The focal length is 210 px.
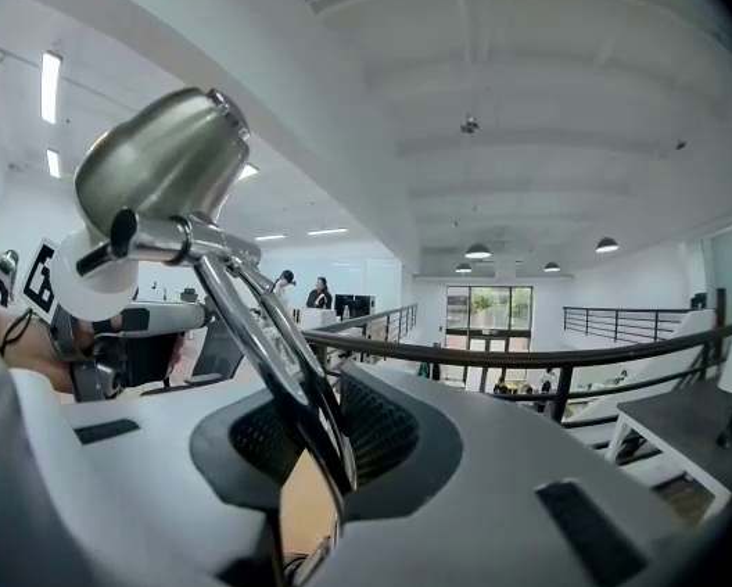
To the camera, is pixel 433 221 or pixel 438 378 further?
pixel 438 378

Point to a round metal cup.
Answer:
[164, 164]

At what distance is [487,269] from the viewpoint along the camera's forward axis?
706.6cm

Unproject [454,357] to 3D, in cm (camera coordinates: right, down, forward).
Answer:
(45.8, 33.5, 106.4)

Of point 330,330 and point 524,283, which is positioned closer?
point 330,330

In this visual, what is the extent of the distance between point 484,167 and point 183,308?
4.67 metres

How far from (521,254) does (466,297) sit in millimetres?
2463

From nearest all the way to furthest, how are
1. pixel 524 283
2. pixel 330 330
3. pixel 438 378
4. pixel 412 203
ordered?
pixel 330 330 < pixel 412 203 < pixel 524 283 < pixel 438 378

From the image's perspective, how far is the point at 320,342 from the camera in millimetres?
1332

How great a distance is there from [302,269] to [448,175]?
14.801 ft

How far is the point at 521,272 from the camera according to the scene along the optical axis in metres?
6.52

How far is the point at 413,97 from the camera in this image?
1.99 m

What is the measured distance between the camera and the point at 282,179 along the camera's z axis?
4.01 m

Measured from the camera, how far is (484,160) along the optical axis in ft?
10.32

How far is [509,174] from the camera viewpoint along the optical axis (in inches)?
134.88

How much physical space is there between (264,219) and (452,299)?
7292mm

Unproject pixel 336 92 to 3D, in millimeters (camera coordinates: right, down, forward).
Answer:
(-203, -1736, 1316)

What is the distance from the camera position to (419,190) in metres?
4.41
